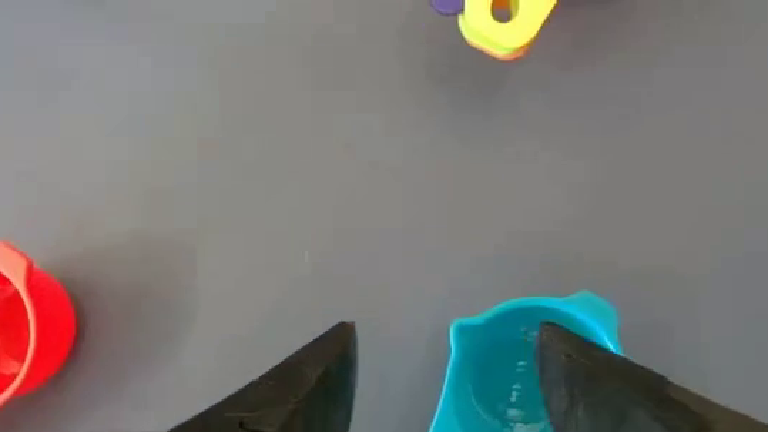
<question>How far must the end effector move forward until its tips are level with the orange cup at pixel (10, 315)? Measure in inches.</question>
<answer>Something like 3.2 inches.</answer>
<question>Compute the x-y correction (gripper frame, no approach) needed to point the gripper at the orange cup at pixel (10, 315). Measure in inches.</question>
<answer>It's 7.2 inches left and 1.4 inches down.</answer>
